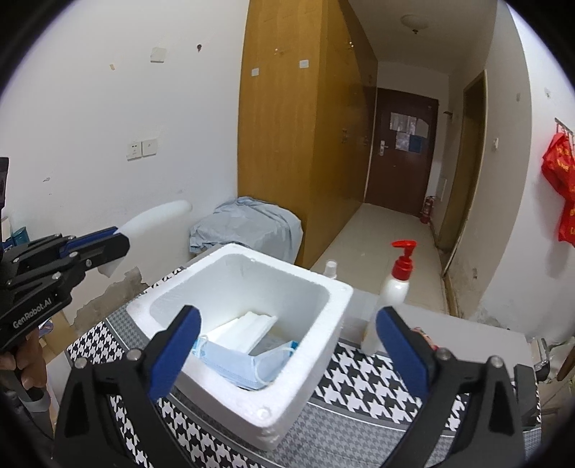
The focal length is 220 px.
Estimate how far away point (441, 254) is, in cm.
215.3
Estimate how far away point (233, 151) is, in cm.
145.2
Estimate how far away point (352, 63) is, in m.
1.449
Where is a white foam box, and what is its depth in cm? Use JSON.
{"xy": [236, 280], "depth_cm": 29.7}
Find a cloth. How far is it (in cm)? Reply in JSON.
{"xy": [262, 226], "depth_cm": 129.0}
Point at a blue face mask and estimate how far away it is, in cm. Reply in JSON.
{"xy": [252, 372], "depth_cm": 23.3}
